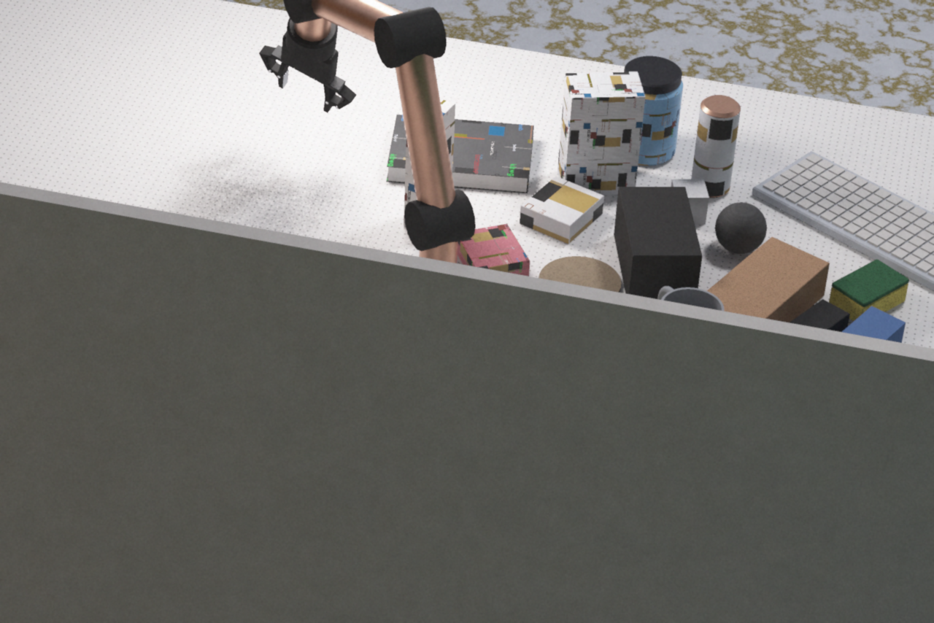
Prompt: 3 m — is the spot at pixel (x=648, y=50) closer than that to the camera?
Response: no

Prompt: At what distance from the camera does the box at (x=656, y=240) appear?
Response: 2.98 m

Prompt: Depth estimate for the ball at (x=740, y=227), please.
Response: 3.05 m

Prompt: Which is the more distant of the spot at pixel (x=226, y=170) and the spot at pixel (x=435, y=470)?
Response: the spot at pixel (x=226, y=170)

